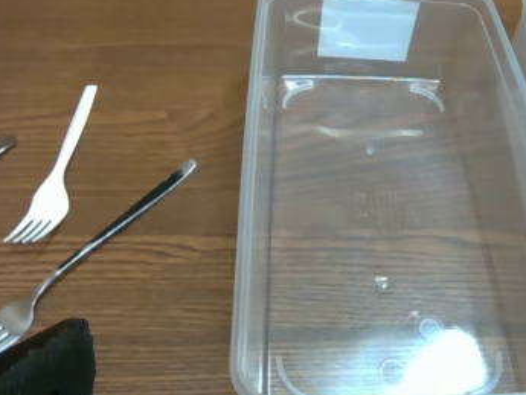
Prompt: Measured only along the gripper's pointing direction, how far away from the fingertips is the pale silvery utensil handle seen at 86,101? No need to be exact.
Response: Something like 33 centimetres.

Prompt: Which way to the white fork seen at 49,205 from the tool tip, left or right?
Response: Left, as far as I can tell.

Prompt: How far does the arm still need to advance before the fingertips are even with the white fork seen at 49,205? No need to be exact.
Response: Roughly 24 centimetres ahead of the tips.

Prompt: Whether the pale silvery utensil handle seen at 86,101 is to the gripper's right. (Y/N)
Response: N.

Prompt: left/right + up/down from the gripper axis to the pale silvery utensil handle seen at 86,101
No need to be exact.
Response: Go 21 centimetres left and 6 centimetres down.

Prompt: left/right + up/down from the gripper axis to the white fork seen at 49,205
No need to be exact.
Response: Go 21 centimetres left and 11 centimetres down.

